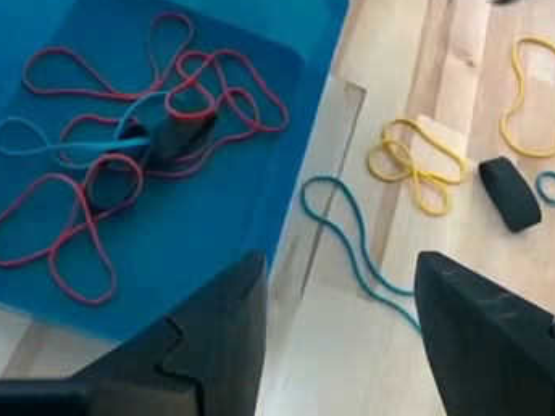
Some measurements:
Q1. Give the horizontal offset in the image from the fingertips to the curved stretch located at (426, 178). Give it in mm.
A1. right: 83 millimeters

Q2. How far should the end effector advance along its axis to be level with the curved stretch located at (426, 178) (mm)?
A2. 261 millimeters

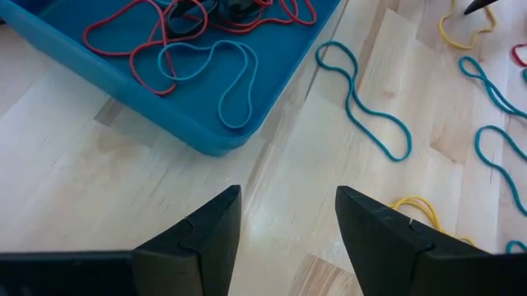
Q3. Give the horizontal offset in the image from the fingertips to the curved stretch located at (332, 43). Give it in mm.
A3. right: 55 millimeters

Q4. How far should the end effector advance along its axis to be level with the curved stretch located at (332, 43) (mm)?
A4. 190 millimeters

